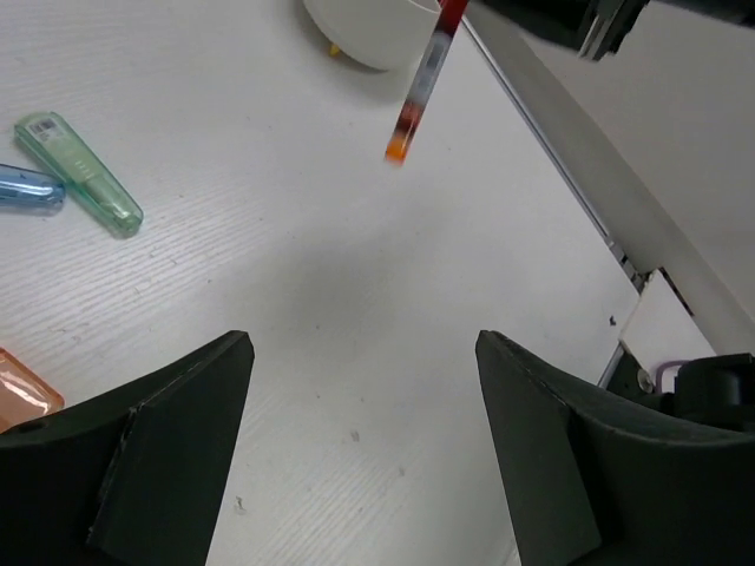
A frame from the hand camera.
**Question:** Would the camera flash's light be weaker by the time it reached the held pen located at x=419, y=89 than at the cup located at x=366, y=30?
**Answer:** no

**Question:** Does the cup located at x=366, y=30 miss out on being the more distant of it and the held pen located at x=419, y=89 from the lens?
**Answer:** no

